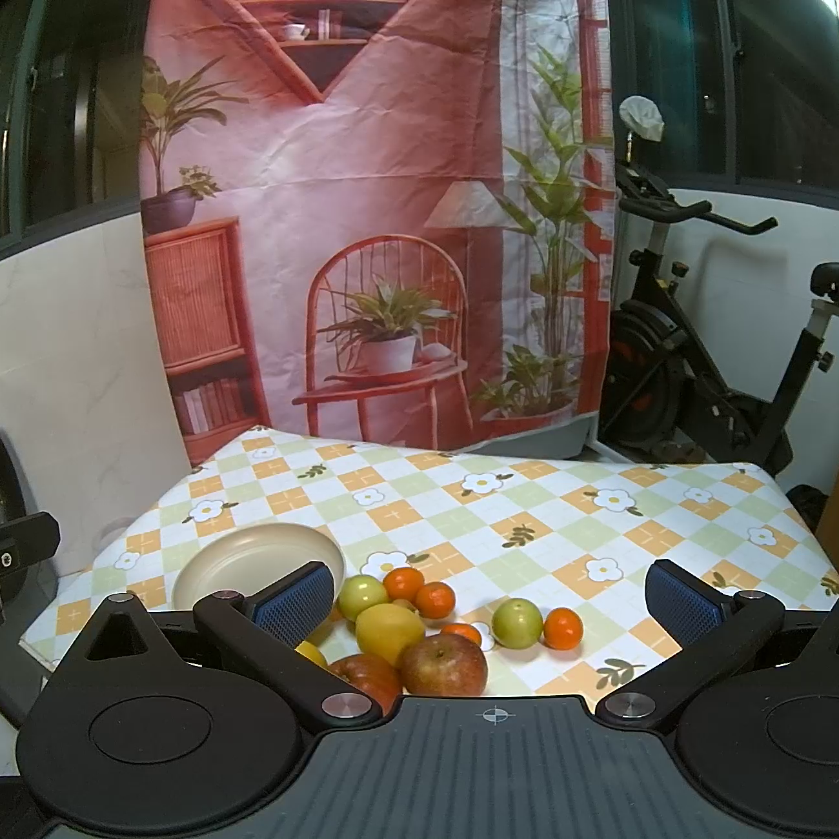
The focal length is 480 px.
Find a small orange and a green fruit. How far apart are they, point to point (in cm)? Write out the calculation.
Small orange: pixel (563, 627), depth ≈ 39.6 cm
Green fruit: pixel (517, 625), depth ≈ 39.0 cm
Gap in the image plane ≈ 4.1 cm
Depth gap = 39.6 − 39.0 = 0.6 cm
Total distance = √(gap in the image plane² + depth gap²) = √(4.1² + 0.6²) = 4.1 cm
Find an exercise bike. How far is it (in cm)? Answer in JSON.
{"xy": [664, 392], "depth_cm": 146.9}
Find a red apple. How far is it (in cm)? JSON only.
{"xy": [441, 665], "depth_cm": 33.0}
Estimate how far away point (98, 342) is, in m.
0.952
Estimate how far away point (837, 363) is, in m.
1.170
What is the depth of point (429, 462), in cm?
72.5
